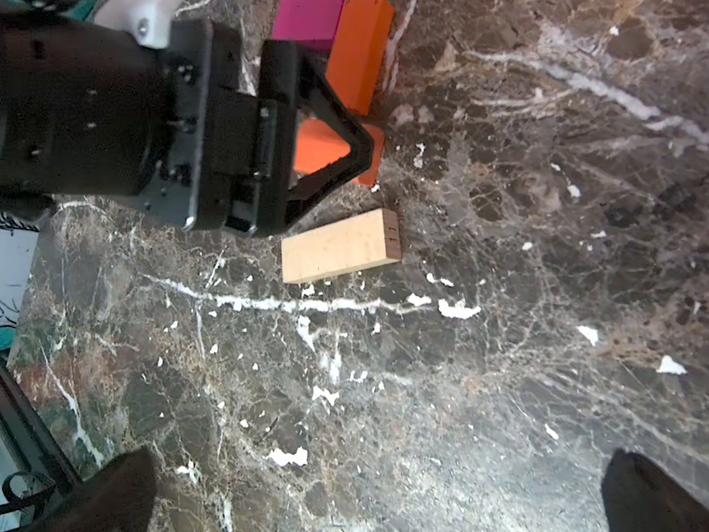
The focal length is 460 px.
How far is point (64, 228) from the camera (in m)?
0.515
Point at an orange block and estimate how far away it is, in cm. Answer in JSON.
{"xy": [368, 15], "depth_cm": 26.1}
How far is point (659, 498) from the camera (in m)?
0.077
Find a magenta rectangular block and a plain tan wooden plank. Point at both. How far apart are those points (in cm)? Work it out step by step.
Magenta rectangular block: at (309, 12), depth ≈ 29.2 cm
Plain tan wooden plank: at (355, 244), depth ≈ 24.3 cm
Difference in the image plane ≈ 13.7 cm
Depth difference = 29.2 − 24.3 = 4.9 cm
Total distance = √(difference in the image plane² + depth difference²) = √(13.7² + 4.9²) = 14.5 cm
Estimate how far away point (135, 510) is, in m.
0.088
